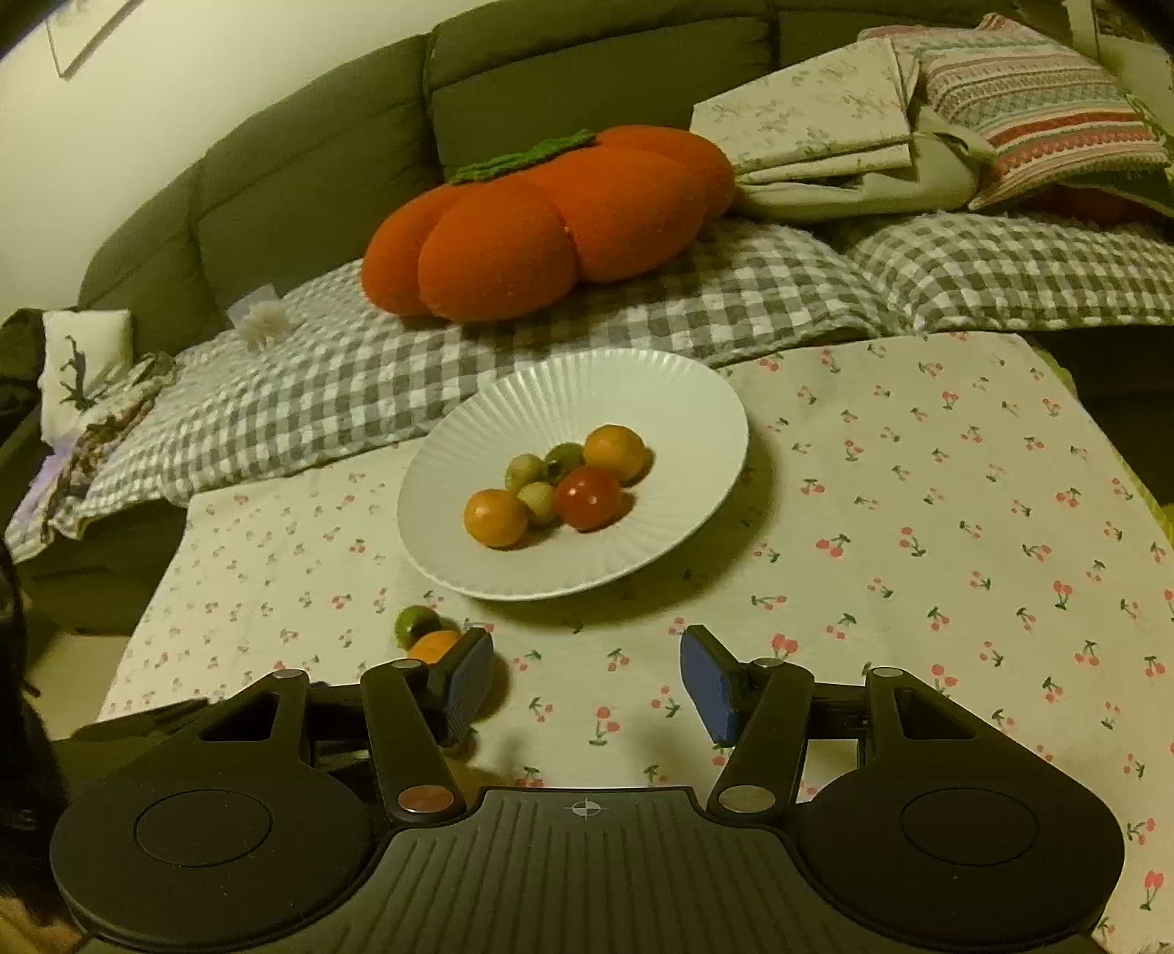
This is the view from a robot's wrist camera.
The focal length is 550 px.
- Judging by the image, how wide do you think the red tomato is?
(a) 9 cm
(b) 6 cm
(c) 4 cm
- (c) 4 cm
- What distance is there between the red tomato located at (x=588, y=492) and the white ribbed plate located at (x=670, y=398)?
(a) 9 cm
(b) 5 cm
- (a) 9 cm
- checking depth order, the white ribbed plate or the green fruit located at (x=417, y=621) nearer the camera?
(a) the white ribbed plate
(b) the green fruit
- (b) the green fruit
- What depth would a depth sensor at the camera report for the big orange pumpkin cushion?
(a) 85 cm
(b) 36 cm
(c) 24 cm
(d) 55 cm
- (b) 36 cm
